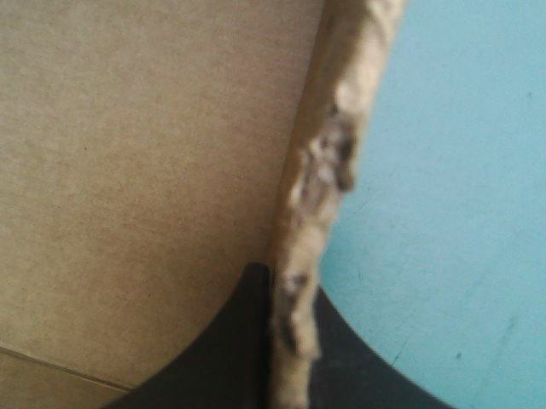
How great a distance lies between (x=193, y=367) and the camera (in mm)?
70

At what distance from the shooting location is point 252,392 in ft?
0.21

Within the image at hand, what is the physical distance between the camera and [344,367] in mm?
71

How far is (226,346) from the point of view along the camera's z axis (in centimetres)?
7.8

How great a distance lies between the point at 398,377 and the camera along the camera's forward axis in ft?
0.23

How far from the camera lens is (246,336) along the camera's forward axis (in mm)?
81

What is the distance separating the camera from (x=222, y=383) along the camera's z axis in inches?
2.57

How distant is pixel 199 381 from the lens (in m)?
0.07
